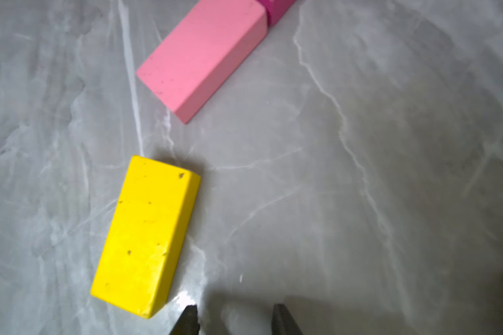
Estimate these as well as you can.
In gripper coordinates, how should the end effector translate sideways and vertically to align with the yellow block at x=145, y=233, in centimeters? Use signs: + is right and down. [-4.0, -3.0]
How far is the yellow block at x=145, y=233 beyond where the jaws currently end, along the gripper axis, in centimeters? 1.5
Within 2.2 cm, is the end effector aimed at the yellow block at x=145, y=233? no
